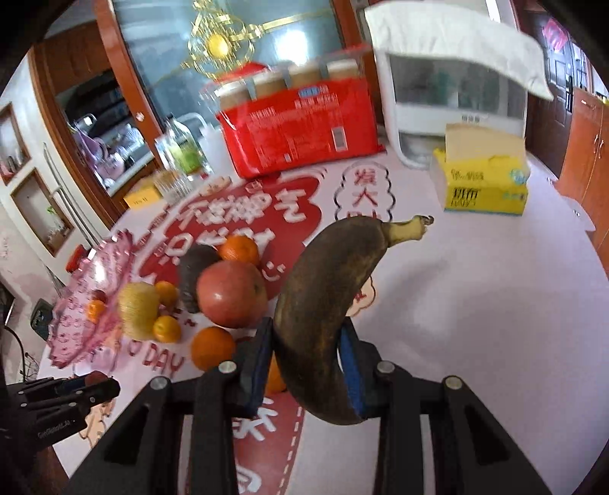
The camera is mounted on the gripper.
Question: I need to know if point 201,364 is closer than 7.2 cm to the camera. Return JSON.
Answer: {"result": false}

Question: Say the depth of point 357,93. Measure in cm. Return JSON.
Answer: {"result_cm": 31.2}

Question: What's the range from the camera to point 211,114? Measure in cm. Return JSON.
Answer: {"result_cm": 52.9}

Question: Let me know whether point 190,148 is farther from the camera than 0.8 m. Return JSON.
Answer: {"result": false}

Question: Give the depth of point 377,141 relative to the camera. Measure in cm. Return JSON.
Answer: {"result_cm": 38.4}

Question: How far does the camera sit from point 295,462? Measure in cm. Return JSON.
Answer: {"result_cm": 13.3}

